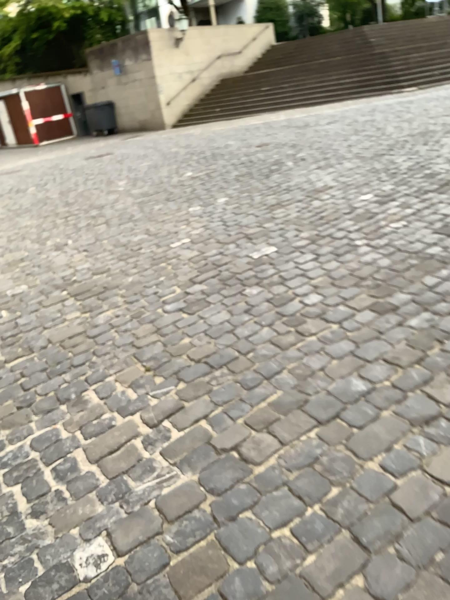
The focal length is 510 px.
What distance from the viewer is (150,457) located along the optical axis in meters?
2.05

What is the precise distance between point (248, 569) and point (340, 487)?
0.42 metres

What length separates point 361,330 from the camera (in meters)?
2.61

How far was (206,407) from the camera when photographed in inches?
89.3

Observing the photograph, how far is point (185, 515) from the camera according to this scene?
1.74m

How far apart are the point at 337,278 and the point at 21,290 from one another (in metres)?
2.50

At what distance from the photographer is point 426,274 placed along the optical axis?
3.02 meters

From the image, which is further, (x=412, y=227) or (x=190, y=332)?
(x=412, y=227)

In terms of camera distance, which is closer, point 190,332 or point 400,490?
point 400,490

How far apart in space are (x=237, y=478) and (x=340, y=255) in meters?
2.10

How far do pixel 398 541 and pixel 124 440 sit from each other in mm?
1172

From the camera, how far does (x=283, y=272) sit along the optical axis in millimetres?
3471

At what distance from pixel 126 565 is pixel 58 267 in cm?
333

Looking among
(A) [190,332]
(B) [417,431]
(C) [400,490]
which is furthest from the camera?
(A) [190,332]

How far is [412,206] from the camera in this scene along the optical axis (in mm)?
4176

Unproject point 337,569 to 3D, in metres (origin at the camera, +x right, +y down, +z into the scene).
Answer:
(0.33, 0.79, 1.47)

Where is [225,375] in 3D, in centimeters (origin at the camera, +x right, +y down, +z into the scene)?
(0, 38, 247)

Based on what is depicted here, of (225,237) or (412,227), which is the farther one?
(225,237)

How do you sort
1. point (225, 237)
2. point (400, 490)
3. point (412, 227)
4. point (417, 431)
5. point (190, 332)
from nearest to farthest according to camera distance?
point (400, 490), point (417, 431), point (190, 332), point (412, 227), point (225, 237)

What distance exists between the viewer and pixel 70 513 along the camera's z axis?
187cm

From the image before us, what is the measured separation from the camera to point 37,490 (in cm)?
202

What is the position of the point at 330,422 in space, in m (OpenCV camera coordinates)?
(0.42, 0.50, 2.03)

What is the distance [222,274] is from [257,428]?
1711mm
